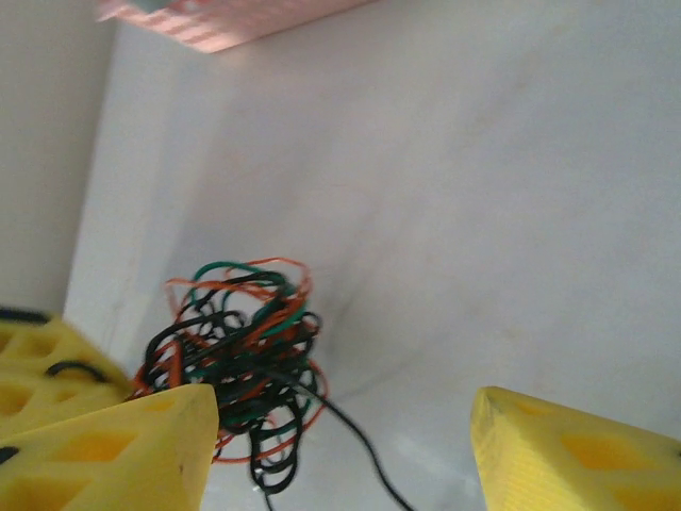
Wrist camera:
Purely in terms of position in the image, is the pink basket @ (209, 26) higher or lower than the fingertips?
higher
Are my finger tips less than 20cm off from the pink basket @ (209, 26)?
no
